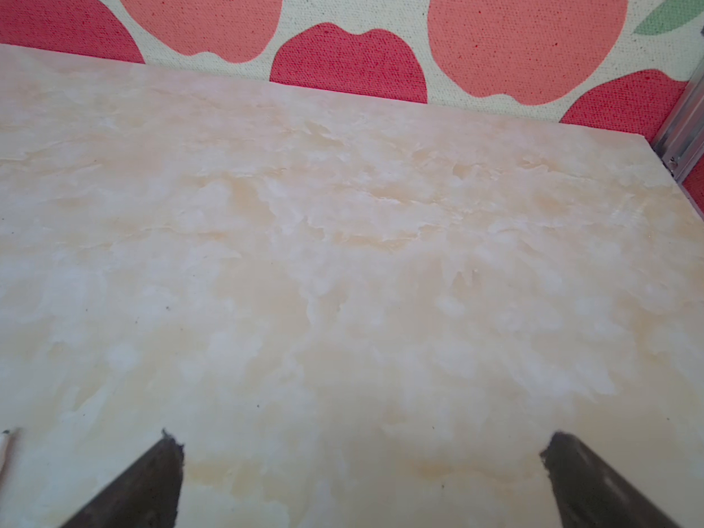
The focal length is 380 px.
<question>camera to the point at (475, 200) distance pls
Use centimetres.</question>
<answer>The camera is 29.0 centimetres from the point at (475, 200).</answer>
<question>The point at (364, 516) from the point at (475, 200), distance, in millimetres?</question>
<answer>Looks like 214 millimetres.</answer>
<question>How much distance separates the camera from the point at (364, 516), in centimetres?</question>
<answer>Looks like 15.8 centimetres.</answer>
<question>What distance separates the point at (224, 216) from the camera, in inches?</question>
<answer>The camera is 10.4 inches from the point at (224, 216).</answer>
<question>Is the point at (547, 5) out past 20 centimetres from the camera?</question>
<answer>yep</answer>
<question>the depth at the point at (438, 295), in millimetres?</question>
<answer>Somewhere near 230 millimetres.</answer>
